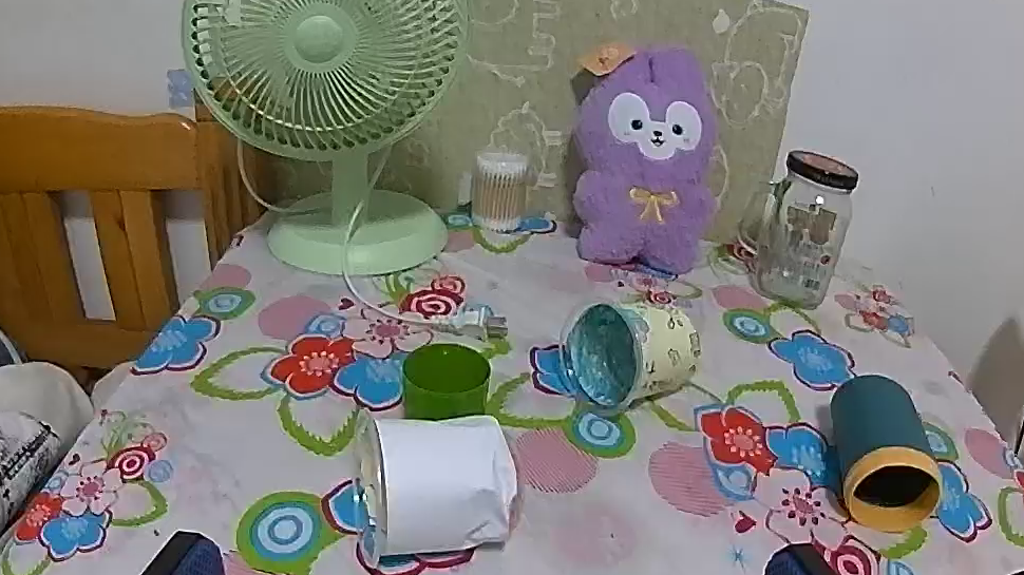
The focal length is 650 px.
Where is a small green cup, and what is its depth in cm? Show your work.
Location: (444, 380)
Opposite edges: (402, 381), (489, 381)
Span in the image = 489 - 402 = 87 px
True span ≈ 5.2 cm
Depth = focal length × true span / span in the image = 650 × 5.2 / 87 = 38.9 cm
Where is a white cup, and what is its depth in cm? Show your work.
Location: (439, 485)
Opposite edges: (435, 555), (437, 421)
Span in the image = √((437 - 435)² + (555 - 421)²) = 134 px
True span ≈ 6.4 cm
Depth = focal length × true span / span in the image = 650 × 6.4 / 134 = 31.0 cm
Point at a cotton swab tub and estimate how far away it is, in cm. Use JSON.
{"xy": [501, 191], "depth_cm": 64.5}
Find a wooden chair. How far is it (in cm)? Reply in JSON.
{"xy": [59, 228], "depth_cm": 70.1}
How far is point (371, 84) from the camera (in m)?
0.443
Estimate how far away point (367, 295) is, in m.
0.535
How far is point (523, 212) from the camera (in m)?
0.671
